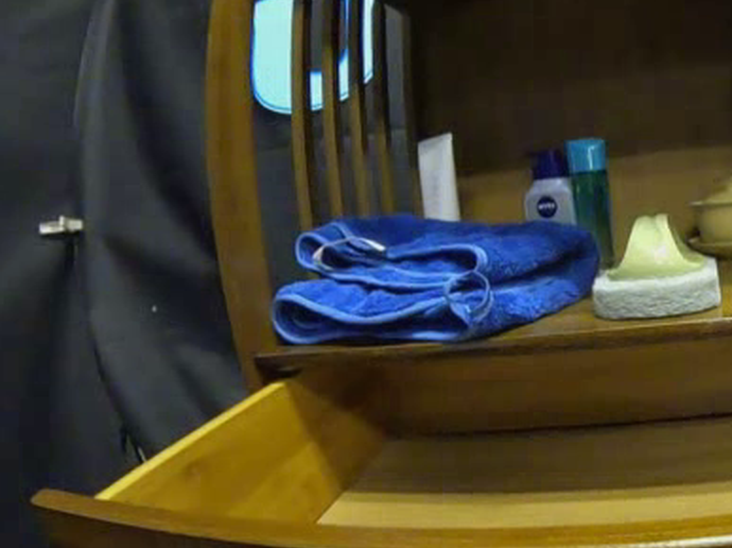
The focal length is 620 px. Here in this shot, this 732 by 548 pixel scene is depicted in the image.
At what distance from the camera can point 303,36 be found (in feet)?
1.59

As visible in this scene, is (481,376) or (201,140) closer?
(481,376)

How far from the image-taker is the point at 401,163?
64.9cm

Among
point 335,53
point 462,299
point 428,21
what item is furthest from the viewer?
point 428,21

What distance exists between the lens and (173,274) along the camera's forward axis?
50.05 inches

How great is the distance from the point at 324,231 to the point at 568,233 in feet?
0.57

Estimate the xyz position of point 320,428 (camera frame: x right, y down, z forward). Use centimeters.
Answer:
(-3.6, 11.3, 40.5)

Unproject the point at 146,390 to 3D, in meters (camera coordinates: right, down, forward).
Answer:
(-0.530, 0.267, 1.339)

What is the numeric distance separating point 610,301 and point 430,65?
48.4 centimetres

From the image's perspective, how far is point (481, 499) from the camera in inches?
13.78

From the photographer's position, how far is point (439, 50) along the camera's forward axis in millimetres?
682

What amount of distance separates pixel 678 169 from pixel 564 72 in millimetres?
175

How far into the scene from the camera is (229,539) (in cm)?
17.1

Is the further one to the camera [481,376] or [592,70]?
[592,70]

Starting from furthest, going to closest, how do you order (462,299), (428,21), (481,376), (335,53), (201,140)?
(201,140)
(428,21)
(335,53)
(481,376)
(462,299)

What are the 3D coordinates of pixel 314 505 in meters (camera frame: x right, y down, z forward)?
(-0.045, 0.163, 0.378)

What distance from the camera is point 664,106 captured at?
0.57 meters

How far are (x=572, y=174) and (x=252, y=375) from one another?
1.145 ft

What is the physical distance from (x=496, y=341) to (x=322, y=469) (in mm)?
165

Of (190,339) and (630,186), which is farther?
(190,339)

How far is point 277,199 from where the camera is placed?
43.98 inches

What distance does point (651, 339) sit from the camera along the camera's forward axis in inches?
11.12

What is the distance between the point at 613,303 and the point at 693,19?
0.45 metres
